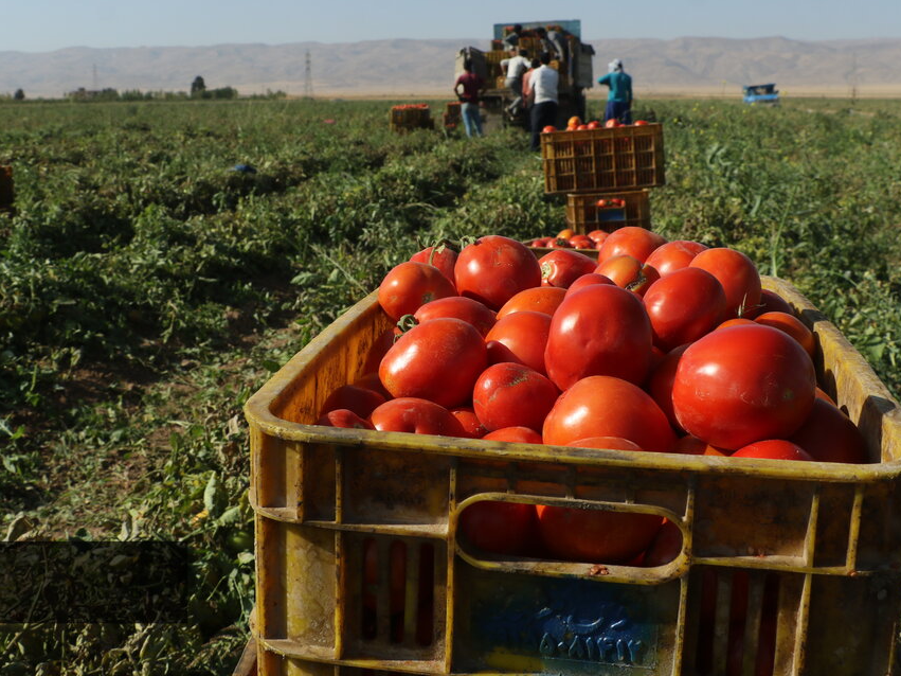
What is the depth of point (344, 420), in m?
1.913
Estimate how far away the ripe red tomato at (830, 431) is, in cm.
188.7
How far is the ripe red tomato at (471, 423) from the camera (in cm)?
213.9
